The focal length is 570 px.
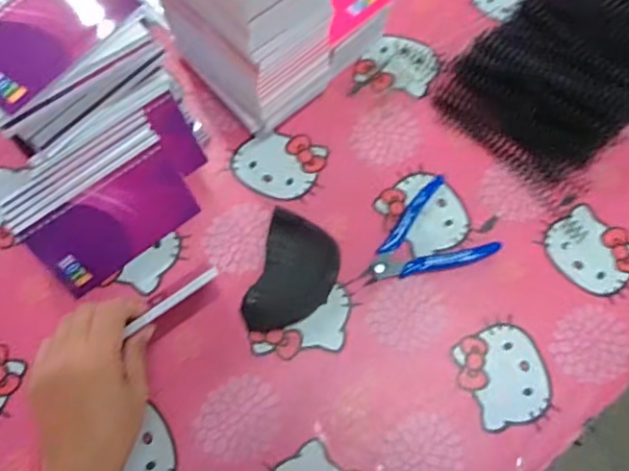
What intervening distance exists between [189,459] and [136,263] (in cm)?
16.9

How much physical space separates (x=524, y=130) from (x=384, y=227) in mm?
165

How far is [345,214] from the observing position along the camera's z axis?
518 millimetres

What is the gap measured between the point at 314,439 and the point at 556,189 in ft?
1.021

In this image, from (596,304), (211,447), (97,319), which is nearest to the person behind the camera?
(97,319)

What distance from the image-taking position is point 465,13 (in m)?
0.609

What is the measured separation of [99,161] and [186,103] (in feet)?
0.427

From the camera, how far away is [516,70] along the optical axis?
54.1cm

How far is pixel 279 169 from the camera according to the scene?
534 mm

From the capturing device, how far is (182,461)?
43.6cm

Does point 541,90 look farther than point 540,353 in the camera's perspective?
Yes

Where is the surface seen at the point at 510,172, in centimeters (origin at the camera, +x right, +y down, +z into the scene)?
(18.3, -5.9, 53.3)

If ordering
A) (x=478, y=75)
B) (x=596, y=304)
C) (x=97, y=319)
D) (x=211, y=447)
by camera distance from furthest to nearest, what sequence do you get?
(x=478, y=75) → (x=596, y=304) → (x=211, y=447) → (x=97, y=319)

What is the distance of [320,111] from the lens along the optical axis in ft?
1.837

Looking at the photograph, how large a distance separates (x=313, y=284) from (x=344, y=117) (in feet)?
0.587

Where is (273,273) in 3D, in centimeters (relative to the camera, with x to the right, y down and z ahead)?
(-3.4, 3.2, 47.7)

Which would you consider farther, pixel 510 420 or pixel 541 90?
pixel 541 90

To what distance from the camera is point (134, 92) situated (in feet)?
1.533

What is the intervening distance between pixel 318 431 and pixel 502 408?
0.148 metres

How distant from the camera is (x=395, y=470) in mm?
439

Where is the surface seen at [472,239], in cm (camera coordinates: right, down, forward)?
(14.2, 0.4, 51.2)

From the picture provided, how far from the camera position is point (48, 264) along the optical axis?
463mm

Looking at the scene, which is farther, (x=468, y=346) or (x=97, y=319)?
(x=468, y=346)
